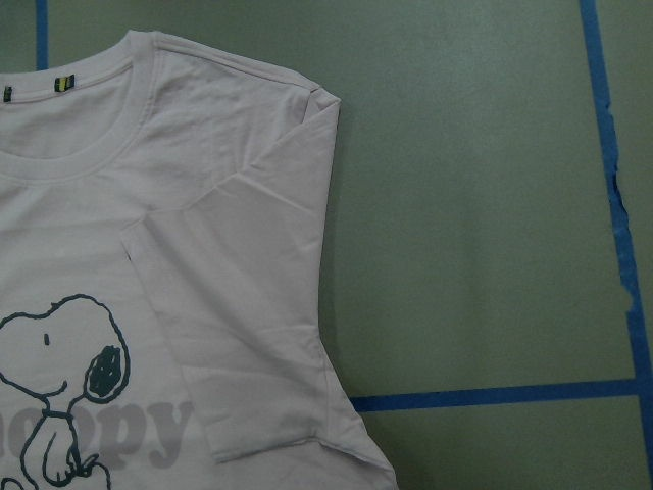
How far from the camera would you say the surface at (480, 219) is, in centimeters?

Estimated at 30.9 centimeters.

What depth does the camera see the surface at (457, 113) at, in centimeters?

It's roughly 31.8 centimeters from the lens.

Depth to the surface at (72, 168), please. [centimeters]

Around 35.5 centimeters.

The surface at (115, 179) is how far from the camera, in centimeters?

Approximately 34.9 centimeters.

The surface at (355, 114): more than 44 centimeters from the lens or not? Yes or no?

No

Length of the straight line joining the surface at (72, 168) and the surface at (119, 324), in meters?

Estimated: 0.123 meters.

